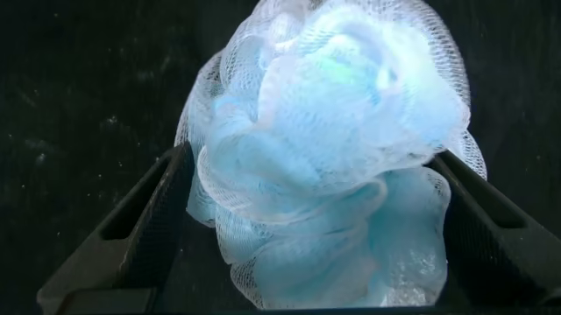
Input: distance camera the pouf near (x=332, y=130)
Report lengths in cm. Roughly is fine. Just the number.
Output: 9
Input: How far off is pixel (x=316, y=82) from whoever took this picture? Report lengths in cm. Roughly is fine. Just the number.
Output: 9
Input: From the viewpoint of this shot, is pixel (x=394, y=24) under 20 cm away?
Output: yes
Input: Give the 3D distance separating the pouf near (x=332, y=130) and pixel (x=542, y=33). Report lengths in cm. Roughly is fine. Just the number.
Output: 31
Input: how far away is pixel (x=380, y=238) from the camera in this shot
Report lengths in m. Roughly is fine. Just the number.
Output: 0.10
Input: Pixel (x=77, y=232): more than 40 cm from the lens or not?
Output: no
